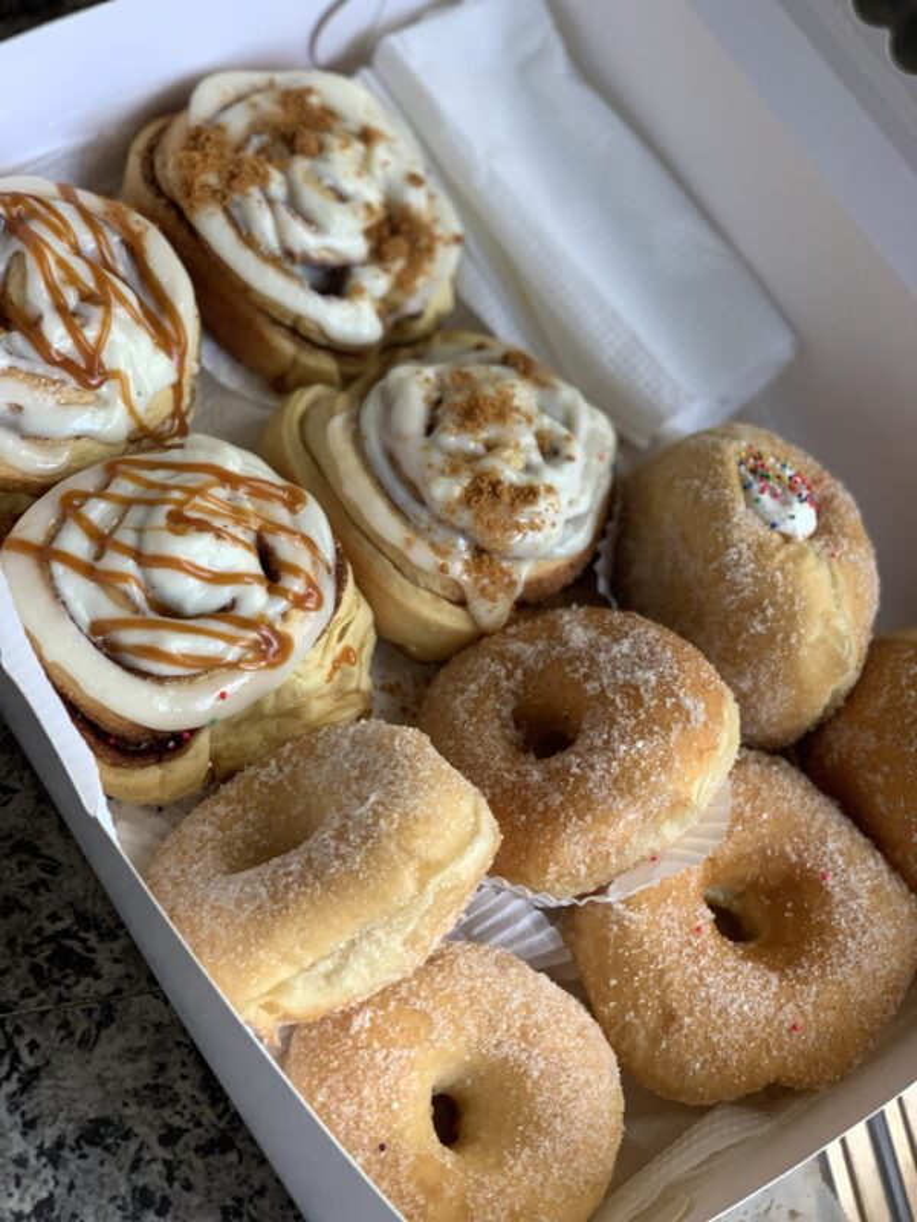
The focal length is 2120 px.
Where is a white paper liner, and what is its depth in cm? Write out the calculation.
Position in the image: (651, 863)
Edge pixels: (538, 906), (728, 824)
Size in the image = √((728 - 538)² + (906 - 824)²) = 207 px
True size ≈ 5.7 cm
Distance from the camera = focal length · true size / size in the image = 2120 · 5.7 / 207 = 58.4 cm
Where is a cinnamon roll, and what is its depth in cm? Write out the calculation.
Position in the image: (453, 484)
Edge pixels: (266, 433), (599, 527)
Size in the image = √((599 - 266)² + (527 - 433)²) = 346 px
True size ≈ 10.0 cm
Distance from the camera = focal length · true size / size in the image = 2120 · 10.0 / 346 = 61.3 cm
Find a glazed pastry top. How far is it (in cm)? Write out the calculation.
Position in the image: (314, 197)
Edge pixels: (194, 93), (430, 298)
Size in the image = √((430 - 194)² + (298 - 93)²) = 313 px
True size ≈ 9.4 cm
Distance from the camera = focal length · true size / size in the image = 2120 · 9.4 / 313 = 63.7 cm
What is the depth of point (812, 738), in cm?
63.9
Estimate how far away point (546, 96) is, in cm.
70.4
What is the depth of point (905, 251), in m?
0.652
